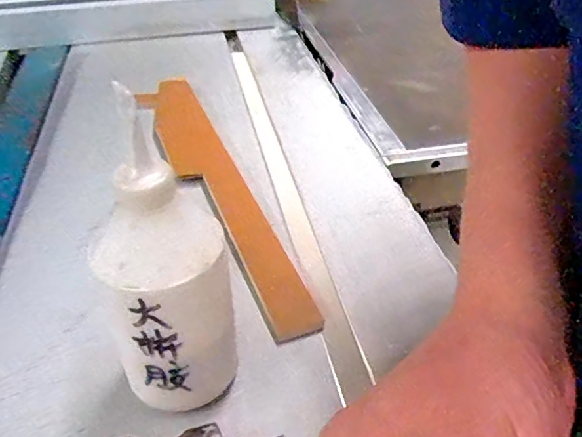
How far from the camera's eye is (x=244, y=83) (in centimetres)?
70.2

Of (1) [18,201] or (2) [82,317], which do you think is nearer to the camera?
(2) [82,317]

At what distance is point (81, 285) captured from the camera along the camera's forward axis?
0.41 meters

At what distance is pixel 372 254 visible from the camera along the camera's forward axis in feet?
1.42

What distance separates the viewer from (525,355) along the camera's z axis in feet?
0.57

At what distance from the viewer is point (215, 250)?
0.874ft

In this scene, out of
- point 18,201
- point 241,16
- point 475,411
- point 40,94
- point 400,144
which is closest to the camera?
point 475,411

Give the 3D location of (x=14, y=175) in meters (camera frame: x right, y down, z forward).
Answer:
(-0.296, -0.046, 0.556)

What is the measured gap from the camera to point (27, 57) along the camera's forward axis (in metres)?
0.80

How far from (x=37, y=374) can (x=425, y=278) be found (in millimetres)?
285

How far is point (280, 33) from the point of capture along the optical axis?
0.84m

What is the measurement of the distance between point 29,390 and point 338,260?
24.0 centimetres

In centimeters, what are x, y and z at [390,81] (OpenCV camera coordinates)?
(14.0, -19.2, 73.1)

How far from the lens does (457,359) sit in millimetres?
178

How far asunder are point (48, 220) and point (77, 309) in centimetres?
13.6

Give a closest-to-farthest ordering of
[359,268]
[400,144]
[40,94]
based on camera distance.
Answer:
[359,268], [400,144], [40,94]

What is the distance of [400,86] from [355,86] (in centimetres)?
8.1

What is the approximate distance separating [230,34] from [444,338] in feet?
2.50

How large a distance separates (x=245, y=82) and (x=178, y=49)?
183 millimetres

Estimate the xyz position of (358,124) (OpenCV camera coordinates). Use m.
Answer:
(0.078, -0.109, 0.605)

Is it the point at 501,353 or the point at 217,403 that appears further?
the point at 217,403

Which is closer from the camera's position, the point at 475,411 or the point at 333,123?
the point at 475,411

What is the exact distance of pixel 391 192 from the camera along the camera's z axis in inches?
19.21
